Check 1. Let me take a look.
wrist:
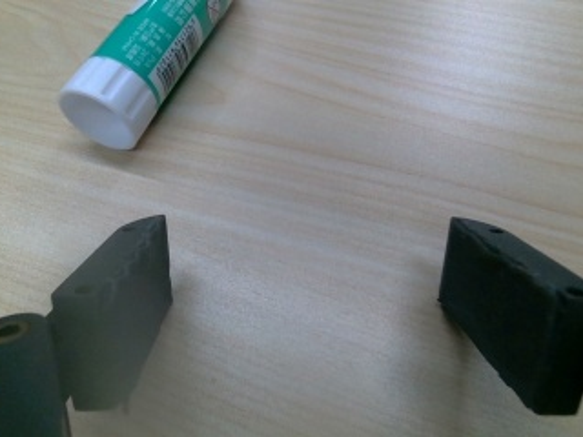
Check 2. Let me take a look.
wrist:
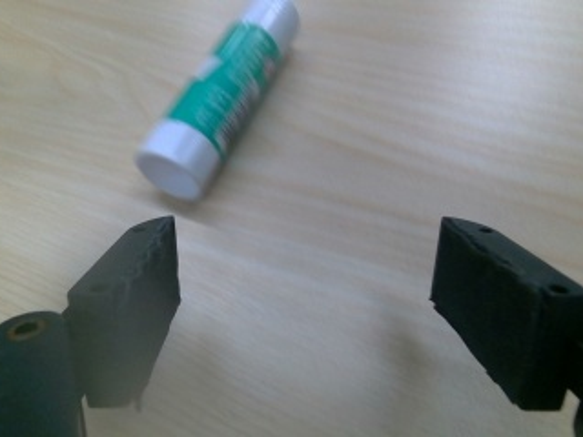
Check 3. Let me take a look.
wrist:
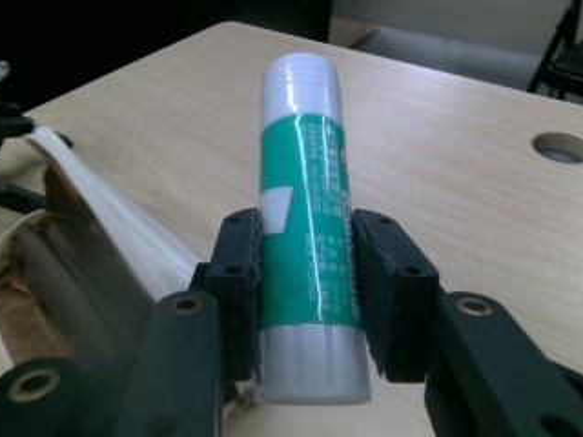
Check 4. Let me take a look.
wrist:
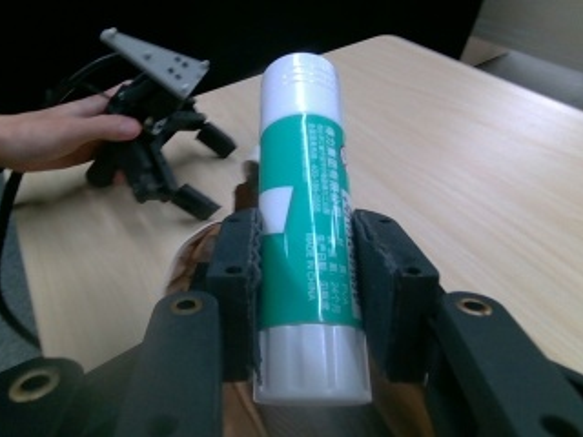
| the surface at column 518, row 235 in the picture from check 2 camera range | 14.2 cm. |
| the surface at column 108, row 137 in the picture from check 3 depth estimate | 45.1 cm. |
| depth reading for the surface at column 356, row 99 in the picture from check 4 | 51.8 cm. |
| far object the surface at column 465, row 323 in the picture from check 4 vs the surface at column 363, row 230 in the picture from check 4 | The surface at column 363, row 230 in the picture from check 4. |
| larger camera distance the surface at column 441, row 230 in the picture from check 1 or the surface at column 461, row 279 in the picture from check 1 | The surface at column 441, row 230 in the picture from check 1. |
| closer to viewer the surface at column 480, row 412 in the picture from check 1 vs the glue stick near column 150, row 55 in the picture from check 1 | The surface at column 480, row 412 in the picture from check 1. |
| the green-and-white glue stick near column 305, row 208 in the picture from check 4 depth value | 10.7 cm. |
